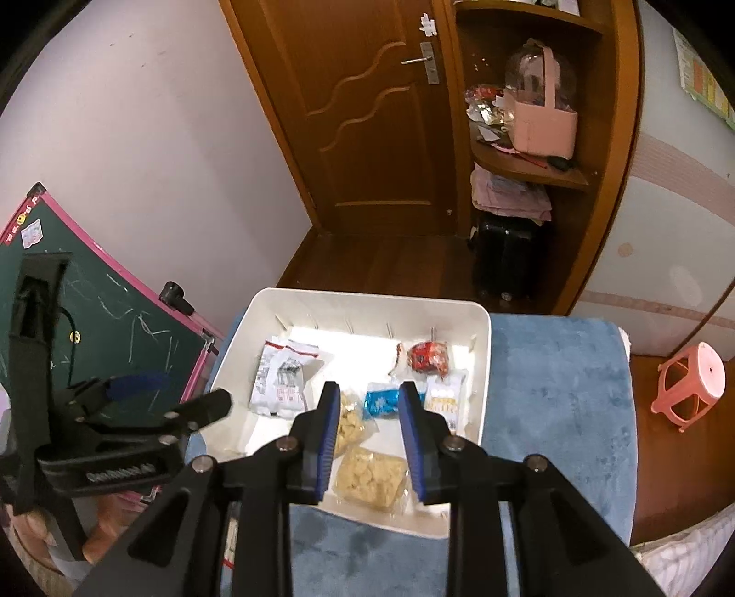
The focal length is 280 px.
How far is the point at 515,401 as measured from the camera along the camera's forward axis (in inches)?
11.94

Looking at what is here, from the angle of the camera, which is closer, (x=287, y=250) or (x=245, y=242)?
(x=245, y=242)

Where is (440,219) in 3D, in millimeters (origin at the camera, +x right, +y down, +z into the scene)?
(383, -509, 1391)

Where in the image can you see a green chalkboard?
(115, 322)

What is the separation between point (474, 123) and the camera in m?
0.73

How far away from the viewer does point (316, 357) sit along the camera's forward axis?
1.332ft

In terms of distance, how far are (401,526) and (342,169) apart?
1441mm

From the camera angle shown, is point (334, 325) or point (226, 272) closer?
point (334, 325)

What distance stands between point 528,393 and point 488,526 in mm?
316

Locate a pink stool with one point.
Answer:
(689, 386)

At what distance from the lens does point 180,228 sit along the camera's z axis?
2.643 feet

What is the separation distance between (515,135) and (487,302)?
772 millimetres

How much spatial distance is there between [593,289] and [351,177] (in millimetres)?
1199

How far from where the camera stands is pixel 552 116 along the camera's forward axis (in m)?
0.44

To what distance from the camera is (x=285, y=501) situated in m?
0.06

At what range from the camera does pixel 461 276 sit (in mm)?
1290

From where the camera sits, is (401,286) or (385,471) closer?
(385,471)

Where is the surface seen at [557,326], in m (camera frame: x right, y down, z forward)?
(0.274, 0.015, 0.340)

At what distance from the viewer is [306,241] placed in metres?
1.59
